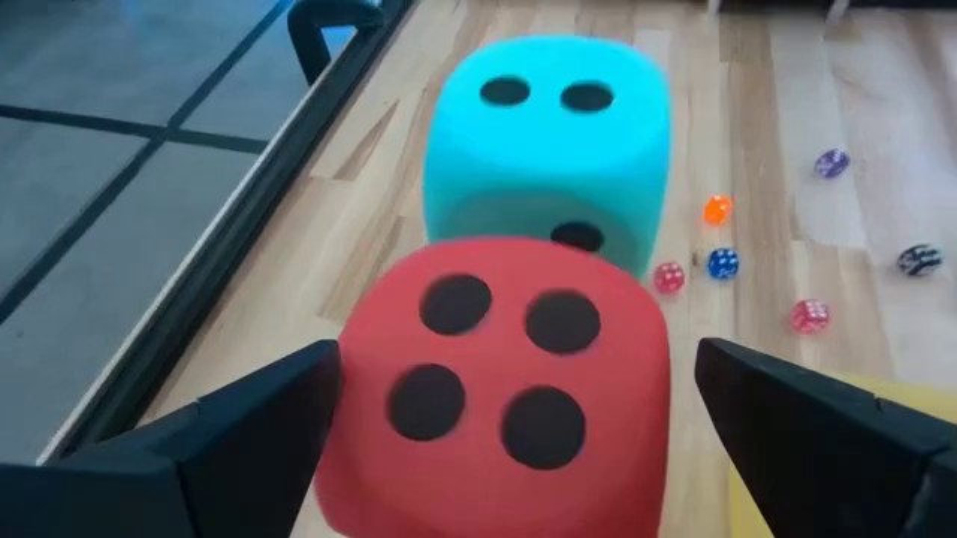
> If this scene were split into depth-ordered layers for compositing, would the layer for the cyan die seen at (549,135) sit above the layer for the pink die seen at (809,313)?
Yes.
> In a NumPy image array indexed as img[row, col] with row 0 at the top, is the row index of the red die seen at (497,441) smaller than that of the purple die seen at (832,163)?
No.
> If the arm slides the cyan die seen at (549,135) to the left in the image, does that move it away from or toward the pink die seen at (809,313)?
Away from.
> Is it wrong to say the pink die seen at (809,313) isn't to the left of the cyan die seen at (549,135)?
No.
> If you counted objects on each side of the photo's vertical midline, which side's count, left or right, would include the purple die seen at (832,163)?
Right.
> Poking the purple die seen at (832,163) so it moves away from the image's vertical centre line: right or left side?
Left.
